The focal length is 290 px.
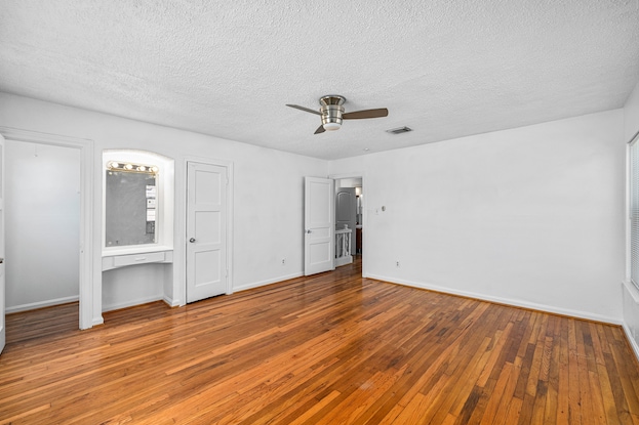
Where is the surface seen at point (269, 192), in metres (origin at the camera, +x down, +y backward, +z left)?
(-0.39, -5.34, 0.94)

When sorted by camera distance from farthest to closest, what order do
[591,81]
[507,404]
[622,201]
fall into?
[622,201]
[591,81]
[507,404]

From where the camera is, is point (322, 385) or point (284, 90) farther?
point (284, 90)

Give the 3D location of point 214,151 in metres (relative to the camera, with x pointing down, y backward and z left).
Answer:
(-0.98, -4.53, 1.65)

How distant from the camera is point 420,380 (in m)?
2.30

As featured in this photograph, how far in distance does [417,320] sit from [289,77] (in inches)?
123

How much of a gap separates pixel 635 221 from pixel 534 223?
3.19 feet

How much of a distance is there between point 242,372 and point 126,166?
135 inches

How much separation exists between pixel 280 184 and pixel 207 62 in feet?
11.0

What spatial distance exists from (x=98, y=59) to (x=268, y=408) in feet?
9.47

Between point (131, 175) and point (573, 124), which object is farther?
point (131, 175)

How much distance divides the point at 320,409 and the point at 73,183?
4.64 metres

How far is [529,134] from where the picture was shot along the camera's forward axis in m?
3.88

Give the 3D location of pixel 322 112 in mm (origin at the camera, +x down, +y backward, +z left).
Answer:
(-1048, -2968, -33)

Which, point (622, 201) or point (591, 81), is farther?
point (622, 201)

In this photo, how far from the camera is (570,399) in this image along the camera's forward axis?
2059 millimetres

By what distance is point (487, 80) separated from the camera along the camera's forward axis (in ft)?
8.29

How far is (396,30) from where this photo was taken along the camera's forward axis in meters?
1.82

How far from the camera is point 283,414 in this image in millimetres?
1923

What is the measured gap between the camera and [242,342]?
298 centimetres

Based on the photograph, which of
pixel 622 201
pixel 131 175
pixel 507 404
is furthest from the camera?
pixel 131 175

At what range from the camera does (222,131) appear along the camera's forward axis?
13.8 feet

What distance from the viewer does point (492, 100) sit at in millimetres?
3002
